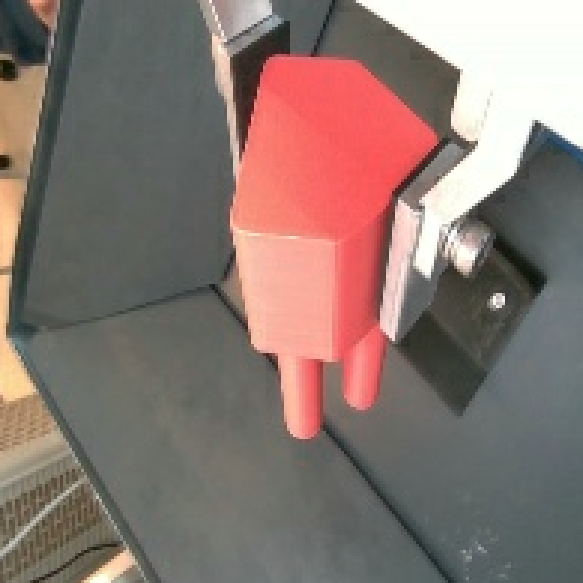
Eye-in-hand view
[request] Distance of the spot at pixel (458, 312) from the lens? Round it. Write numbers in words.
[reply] Forty-one centimetres
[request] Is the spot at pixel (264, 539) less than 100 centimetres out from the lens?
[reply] Yes
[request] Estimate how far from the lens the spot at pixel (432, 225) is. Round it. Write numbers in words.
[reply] Ten centimetres
